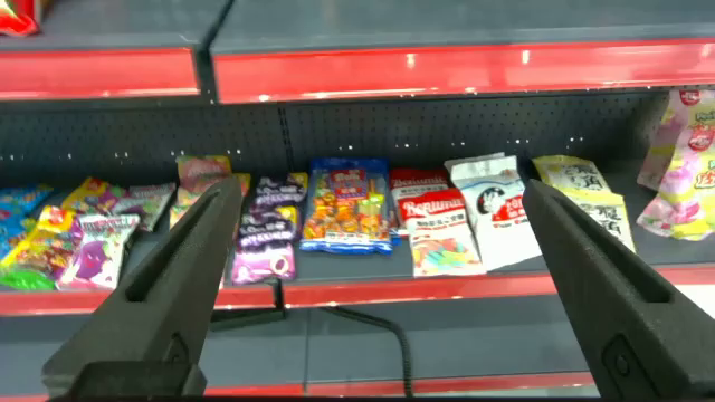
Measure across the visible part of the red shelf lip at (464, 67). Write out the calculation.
Physical size ~ 4.1 cm
Edge pixels: (464, 46), (465, 94)
Size in the image = sqrt((465 - 464)**2 + (94 - 46)**2) = 48 px
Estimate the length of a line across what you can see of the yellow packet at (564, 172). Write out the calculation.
Physical size ~ 12.8 cm
Edge pixels: (539, 170), (601, 175)
Size in the image = sqrt((601 - 539)**2 + (175 - 170)**2) = 62 px
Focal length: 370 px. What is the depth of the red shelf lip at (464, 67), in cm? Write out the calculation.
Depth = focal length * physical size / size in the image = 370 * 4.1 / 48 = 31.6 cm
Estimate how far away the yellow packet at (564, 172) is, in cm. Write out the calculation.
Depth = focal length * physical size / size in the image = 370 * 12.8 / 62 = 76.4 cm
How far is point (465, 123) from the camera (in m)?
0.747
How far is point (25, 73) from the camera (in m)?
0.328
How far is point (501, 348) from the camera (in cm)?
93.9
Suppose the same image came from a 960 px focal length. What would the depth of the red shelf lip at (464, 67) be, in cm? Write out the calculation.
Depth = focal length * physical size / size in the image = 960 * 4.1 / 48 = 82.0 cm
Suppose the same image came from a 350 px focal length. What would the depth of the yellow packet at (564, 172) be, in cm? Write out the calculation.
Depth = focal length * physical size / size in the image = 350 * 12.8 / 62 = 72.3 cm
